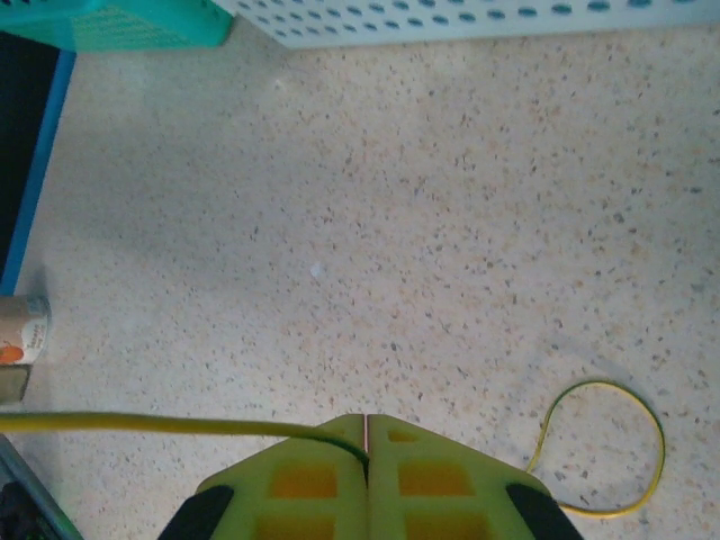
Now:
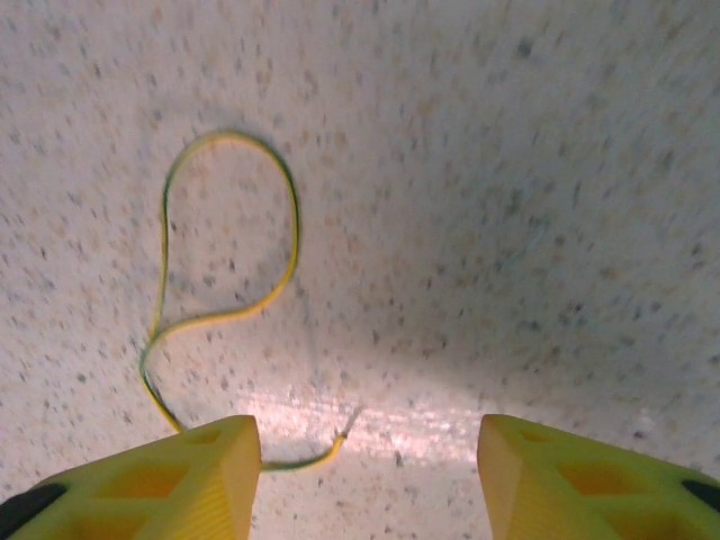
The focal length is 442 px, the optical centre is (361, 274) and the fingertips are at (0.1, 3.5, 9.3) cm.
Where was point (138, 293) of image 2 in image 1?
[493, 455]
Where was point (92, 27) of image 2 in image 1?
[520, 272]
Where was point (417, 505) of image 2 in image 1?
out of view
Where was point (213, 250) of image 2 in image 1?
[571, 456]
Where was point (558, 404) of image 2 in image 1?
out of view
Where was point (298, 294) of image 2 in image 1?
[641, 522]
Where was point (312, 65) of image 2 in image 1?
[707, 366]
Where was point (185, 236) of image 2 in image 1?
[549, 436]
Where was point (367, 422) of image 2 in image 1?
out of view
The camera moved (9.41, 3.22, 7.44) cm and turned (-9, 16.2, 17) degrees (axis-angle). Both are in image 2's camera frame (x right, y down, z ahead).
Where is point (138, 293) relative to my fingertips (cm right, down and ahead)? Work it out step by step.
Match in image 1: (493, 455)
Lens distortion: small
Corrected for the turn = (493, 455) rotated by (9, -16.2, -17) degrees = (395, 348)
Shift in x = 395 - 138 = 257 px
Pixels from centre = 395 - 361 = 34 px
Depth = (focal length * move right - pixels from centre * move ahead) / shift = (442 * 9.41 - 34 * 7.44) / 257 = (4159.22 - 252.96) / 257 = 3906.26 / 257 = 15.2 cm
Right of the camera = (x - centre x) * depth / focal length = (138 - 361) * 15.2 / 442 = -7.7 cm
Down from the camera = (y - centre y) * depth / focal length = (293 - 274) * 15.2 / 442 = 0.7 cm
Offset = (right, down, depth) - fingertips = (-7.7, 0.7, 15.2) - (0.1, 3.5, 9.3) = (-7.8, -2.8, 5.9) cm
Between the fingers? no
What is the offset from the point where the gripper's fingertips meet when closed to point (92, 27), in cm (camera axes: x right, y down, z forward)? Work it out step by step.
Match in image 1: (520, 272)
Lens distortion: small
Corrected for the turn = (520, 272) rotated by (9, -16.2, -17) degrees = (375, 178)
Shift in x = 375 - 92 = 283 px
Pixels from centre = 375 - 361 = 14 px
Depth = (focal length * move right - pixels from centre * move ahead) / shift = (442 * 9.41 - 14 * 7.44) / 283 = (4159.22 - 104.16) / 283 = 4055.06 / 283 = 14.3 cm
Right of the camera = (x - centre x) * depth / focal length = (92 - 361) * 14.3 / 442 = -8.7 cm
Down from the camera = (y - centre y) * depth / focal length = (27 - 274) * 14.3 / 442 = -8.0 cm
Offset = (right, down, depth) - fingertips = (-8.7, -8.0, 14.3) - (0.1, 3.5, 9.3) = (-8.8, -11.5, 5.0) cm
Between the fingers? no
